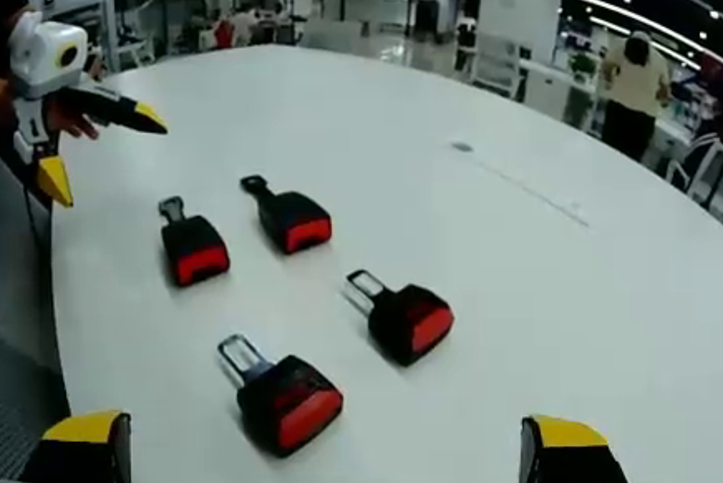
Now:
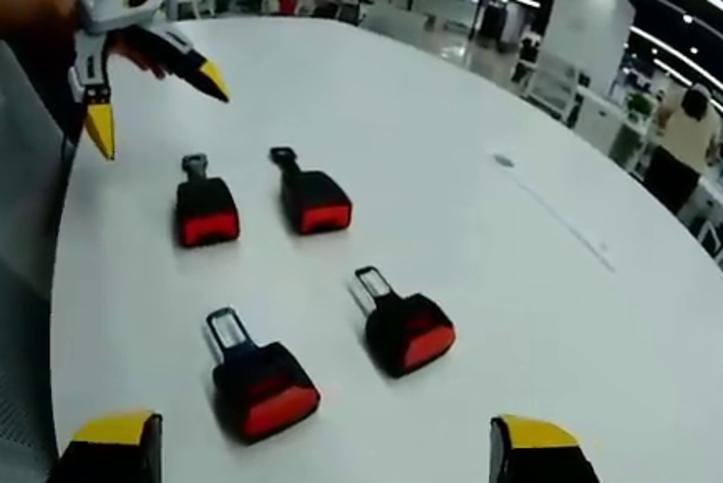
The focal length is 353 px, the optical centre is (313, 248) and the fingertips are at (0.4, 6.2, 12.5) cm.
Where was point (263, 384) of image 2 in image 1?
[286, 397]
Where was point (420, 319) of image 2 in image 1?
[417, 307]
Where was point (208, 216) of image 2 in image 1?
[196, 253]
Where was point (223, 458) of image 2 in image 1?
[262, 474]
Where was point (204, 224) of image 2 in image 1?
[195, 261]
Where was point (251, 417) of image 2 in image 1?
[282, 430]
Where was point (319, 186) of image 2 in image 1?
[295, 206]
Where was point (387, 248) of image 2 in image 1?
[371, 249]
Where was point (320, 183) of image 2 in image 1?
[296, 202]
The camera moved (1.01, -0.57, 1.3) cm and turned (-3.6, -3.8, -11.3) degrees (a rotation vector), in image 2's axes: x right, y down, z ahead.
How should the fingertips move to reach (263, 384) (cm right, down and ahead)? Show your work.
In image 1: (286, 397)
Lens distortion: small
Corrected for the turn = (286, 397) rotated by (3.6, 3.8, 11.3) degrees = (284, 365)
Shift in x = 284 − 263 = 21 px
Pixels from centre = 284 − 313 = -29 px
Depth = (focal length × move right − pixels from centre × move ahead) ÷ shift = (353 × 1.01 − (-29) × 1.3) ÷ 21 = (356.53 − (-37.7)) ÷ 21 = 394.23 ÷ 21 = 18.8 cm
Right of the camera ≈ -2.8 cm
Down from the camera ≈ 7.7 cm
From the fingertips = (right, down, depth) − fingertips = (-2.8, 7.7, 18.8) − (0.4, 6.2, 12.5) = (-3.2, 1.5, 6.3) cm
Between the fingers? no
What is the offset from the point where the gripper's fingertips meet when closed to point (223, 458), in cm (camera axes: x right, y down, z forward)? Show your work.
In image 1: (262, 474)
Lens distortion: significant, but it mostly cancels in the depth
Corrected for the turn = (262, 474) rotated by (3.6, 3.8, 11.3) degrees = (248, 431)
Shift in y = 431 − 458 = -27 px
Pixels from centre = 431 − 248 = 183 px
Depth = (focal length × move down − pixels from centre × move ahead) ÷ shift = (353 × (-0.57) − 183 × 1.3) ÷ (-27) = (-201.21 − 237.9) ÷ (-27) = -439.11 ÷ (-27) = 16.3 cm
Right of the camera ≈ -4.9 cm
Down from the camera ≈ 11.5 cm
From the fingertips = (right, down, depth) − fingertips = (-4.9, 11.5, 16.3) − (0.4, 6.2, 12.5) = (-5.3, 5.3, 3.8) cm
Between the fingers? no
